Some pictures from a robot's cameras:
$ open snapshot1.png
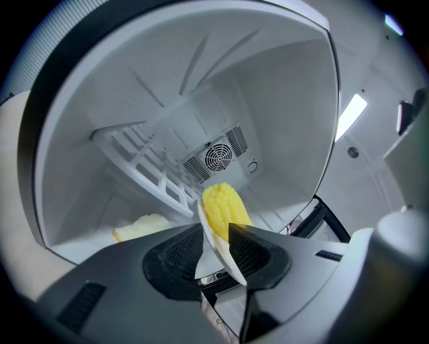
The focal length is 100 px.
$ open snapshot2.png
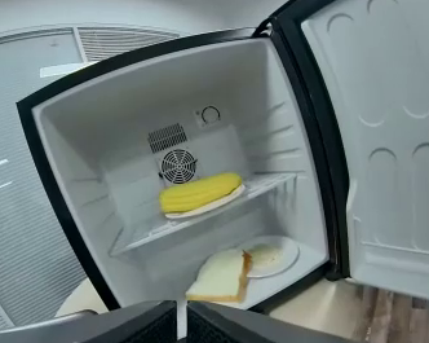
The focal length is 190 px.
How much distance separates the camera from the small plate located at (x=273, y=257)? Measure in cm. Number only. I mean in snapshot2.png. 37.0
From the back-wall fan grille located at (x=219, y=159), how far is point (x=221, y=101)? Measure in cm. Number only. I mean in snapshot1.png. 14.4
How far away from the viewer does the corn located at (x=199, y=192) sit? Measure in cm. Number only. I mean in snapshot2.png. 32.5
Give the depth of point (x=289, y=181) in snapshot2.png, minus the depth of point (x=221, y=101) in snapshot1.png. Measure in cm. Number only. 17.2
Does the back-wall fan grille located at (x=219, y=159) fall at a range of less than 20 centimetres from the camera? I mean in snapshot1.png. No.
